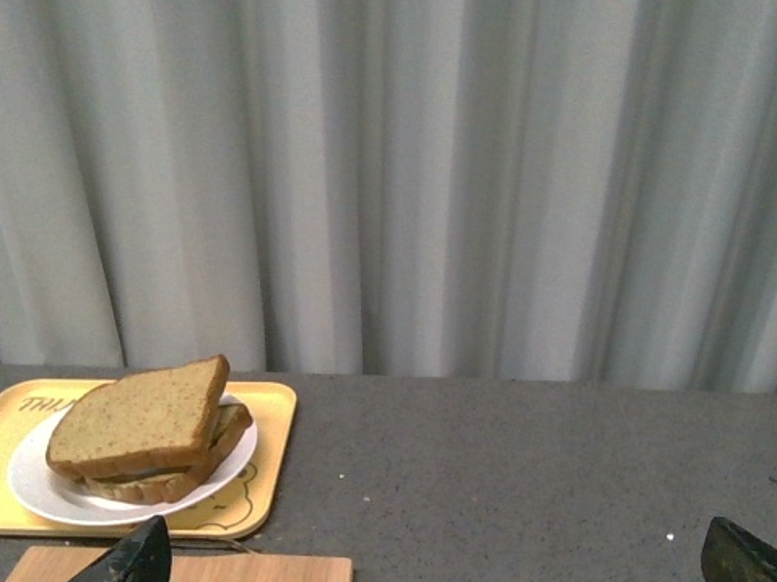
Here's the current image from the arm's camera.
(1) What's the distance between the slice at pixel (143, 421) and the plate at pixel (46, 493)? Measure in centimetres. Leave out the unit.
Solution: 9.9
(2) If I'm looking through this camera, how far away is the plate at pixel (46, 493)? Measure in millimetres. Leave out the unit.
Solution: 514
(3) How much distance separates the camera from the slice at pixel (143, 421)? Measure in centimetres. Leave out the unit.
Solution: 51.0
